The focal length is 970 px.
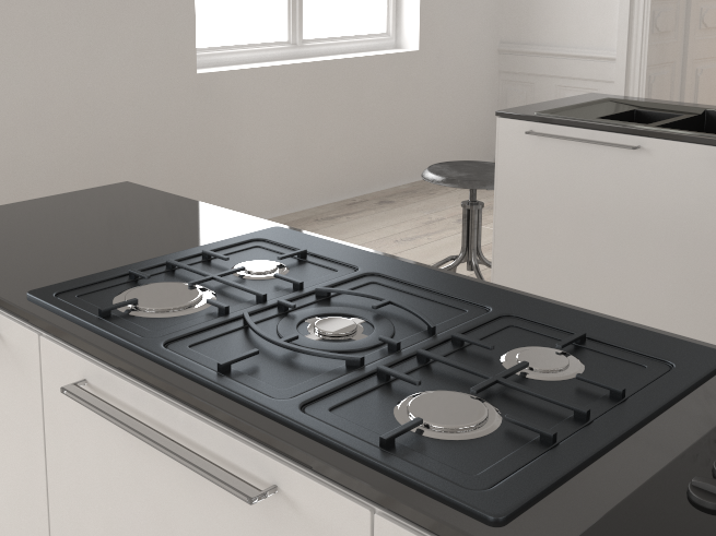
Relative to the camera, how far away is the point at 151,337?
129 centimetres

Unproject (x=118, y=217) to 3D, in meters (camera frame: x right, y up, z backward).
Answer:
(-0.46, 0.10, -1.86)

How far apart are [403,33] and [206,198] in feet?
6.10

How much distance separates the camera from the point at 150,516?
1239mm

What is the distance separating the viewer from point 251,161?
5.06 m

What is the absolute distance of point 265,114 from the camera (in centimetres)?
505

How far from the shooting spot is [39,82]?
13.2 ft

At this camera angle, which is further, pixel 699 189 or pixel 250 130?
pixel 250 130

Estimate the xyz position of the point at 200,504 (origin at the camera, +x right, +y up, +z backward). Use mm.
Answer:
(-183, -272, -1155)

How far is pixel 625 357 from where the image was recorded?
1259mm

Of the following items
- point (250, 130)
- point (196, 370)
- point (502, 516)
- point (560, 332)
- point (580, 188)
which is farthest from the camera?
point (250, 130)

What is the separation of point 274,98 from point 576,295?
2443 millimetres

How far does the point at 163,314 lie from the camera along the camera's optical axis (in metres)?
1.37

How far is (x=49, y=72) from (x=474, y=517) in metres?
3.62

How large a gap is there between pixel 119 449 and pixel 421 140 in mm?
4997

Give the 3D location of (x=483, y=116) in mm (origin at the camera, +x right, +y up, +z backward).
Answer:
(855, 1030, -6544)

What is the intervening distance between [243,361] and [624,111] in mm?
2365

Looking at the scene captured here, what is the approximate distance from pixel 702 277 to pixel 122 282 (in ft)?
6.28

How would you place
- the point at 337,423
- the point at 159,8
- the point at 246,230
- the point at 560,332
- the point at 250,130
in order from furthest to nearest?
the point at 250,130 > the point at 159,8 > the point at 246,230 > the point at 560,332 > the point at 337,423

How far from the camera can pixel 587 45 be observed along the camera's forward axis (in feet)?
20.0

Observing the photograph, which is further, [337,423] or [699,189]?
[699,189]

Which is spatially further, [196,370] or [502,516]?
[196,370]

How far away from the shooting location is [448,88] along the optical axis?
619 centimetres
